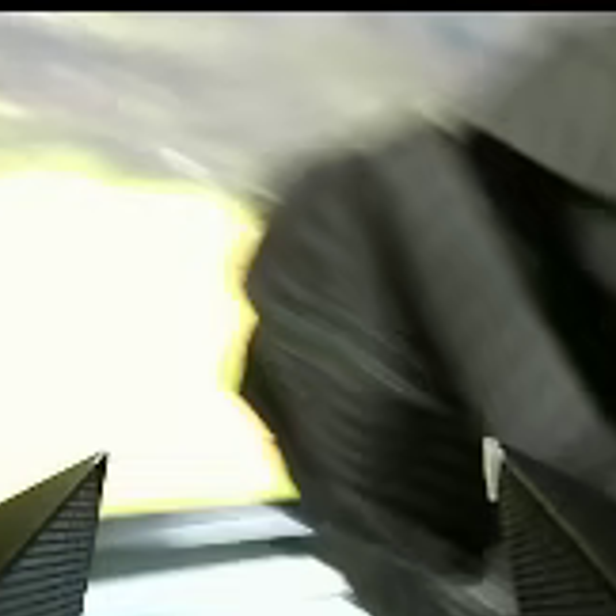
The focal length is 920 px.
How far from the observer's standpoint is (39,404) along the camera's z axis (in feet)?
1.219

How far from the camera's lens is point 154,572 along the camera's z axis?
38.8 centimetres

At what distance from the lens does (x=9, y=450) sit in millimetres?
370

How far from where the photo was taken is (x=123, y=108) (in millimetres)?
371

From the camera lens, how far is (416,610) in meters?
0.398

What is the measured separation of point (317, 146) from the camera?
393mm

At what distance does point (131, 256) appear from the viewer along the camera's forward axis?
37.7 cm

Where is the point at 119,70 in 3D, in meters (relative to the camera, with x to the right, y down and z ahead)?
(-0.076, -0.096, 0.369)

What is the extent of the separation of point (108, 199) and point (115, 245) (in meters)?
0.019

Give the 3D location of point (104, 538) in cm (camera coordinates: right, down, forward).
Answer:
(-8.6, 9.8, 38.1)

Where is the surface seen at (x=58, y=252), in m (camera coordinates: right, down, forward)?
(-0.101, -0.023, 0.370)

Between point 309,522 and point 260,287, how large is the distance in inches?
4.59

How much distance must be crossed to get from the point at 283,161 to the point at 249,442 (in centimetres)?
12.1

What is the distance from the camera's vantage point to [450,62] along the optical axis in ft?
1.333

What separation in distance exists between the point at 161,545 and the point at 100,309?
0.344 feet

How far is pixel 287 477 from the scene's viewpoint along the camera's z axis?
39.9cm

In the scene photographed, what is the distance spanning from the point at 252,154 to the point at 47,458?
0.153 meters

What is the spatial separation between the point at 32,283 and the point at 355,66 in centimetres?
16.4
